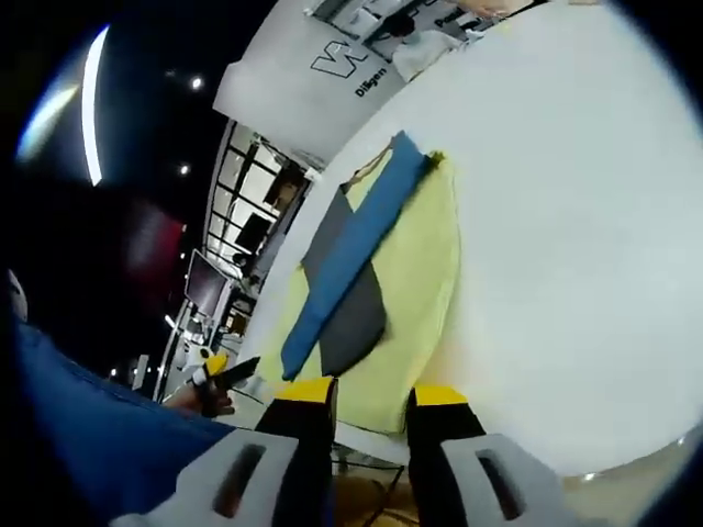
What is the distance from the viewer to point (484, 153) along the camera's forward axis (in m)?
0.168

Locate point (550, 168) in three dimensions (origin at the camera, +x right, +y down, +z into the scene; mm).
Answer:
(121, -70, 104)

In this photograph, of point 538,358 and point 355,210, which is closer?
point 538,358

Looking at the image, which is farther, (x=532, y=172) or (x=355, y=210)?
(x=355, y=210)

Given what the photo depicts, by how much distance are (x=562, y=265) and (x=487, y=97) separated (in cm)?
26.7

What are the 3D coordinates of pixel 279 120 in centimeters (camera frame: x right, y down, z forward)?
(-106.9, -193.1, 227.4)

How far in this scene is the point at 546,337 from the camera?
0.249 feet

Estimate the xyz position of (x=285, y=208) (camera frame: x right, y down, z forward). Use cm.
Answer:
(-99.0, -82.9, 265.8)

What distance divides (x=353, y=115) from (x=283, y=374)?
2882mm

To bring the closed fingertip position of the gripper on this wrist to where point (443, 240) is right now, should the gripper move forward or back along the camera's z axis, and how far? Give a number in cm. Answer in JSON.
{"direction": "forward", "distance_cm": 3.3}

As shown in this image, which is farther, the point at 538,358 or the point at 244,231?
the point at 244,231

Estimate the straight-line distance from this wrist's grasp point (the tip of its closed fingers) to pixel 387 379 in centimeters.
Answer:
1.8

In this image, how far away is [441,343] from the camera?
123 mm

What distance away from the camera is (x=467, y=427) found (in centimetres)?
6.2

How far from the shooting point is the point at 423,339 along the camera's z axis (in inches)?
5.24

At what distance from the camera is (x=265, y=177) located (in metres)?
3.809

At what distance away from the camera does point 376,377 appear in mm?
149

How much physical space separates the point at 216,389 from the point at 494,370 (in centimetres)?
42.2

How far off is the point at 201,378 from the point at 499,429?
415 millimetres

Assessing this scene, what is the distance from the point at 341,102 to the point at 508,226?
2.890 meters

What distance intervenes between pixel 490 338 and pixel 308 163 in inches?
114.91

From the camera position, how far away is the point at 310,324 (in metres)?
0.280

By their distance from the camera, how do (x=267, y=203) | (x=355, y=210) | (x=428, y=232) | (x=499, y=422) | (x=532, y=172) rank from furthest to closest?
(x=267, y=203)
(x=355, y=210)
(x=428, y=232)
(x=532, y=172)
(x=499, y=422)

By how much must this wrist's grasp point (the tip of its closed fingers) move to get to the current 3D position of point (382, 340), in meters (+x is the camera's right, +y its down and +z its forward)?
(0.001, -0.008, 0.036)

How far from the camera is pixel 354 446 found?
130 mm

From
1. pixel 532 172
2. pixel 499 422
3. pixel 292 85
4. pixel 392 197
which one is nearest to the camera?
pixel 499 422

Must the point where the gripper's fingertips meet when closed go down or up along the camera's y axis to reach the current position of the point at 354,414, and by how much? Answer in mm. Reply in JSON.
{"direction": "down", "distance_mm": 44}
